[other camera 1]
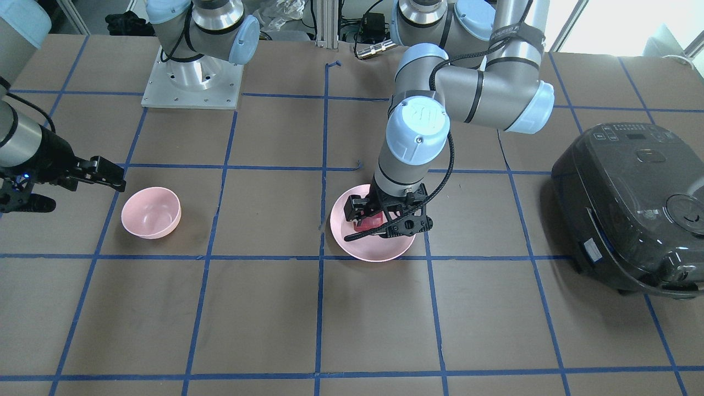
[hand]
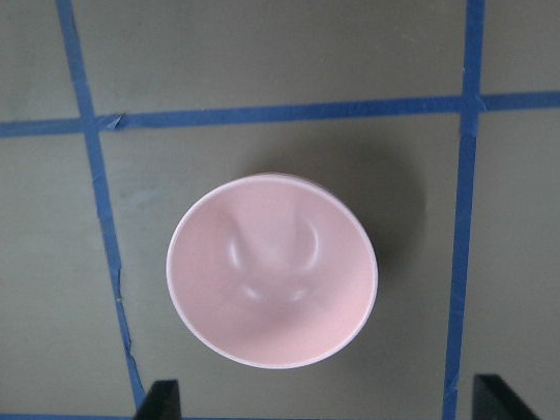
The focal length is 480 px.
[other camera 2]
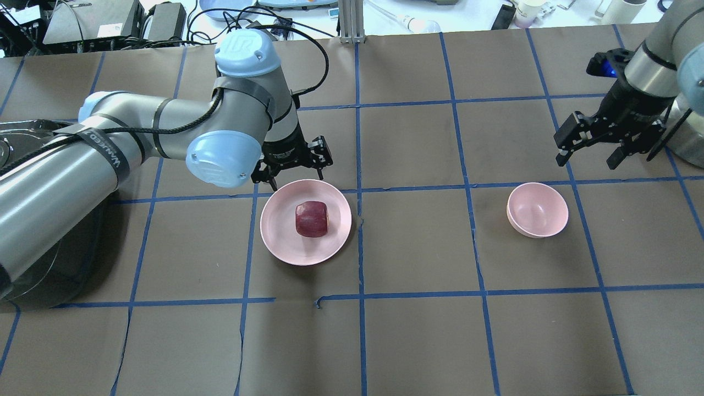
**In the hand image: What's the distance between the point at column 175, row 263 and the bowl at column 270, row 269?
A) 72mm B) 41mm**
A

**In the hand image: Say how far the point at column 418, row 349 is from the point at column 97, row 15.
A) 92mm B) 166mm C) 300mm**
C

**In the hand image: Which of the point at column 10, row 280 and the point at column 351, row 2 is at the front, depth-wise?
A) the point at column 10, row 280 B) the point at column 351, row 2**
B

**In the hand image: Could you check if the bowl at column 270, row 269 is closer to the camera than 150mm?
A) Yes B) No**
B

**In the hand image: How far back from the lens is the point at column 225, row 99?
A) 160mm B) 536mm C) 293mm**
C

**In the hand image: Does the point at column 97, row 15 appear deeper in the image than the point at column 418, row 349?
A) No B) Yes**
A

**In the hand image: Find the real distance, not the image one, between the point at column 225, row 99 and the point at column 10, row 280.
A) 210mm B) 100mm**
A

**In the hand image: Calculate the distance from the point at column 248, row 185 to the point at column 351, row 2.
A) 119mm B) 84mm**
A

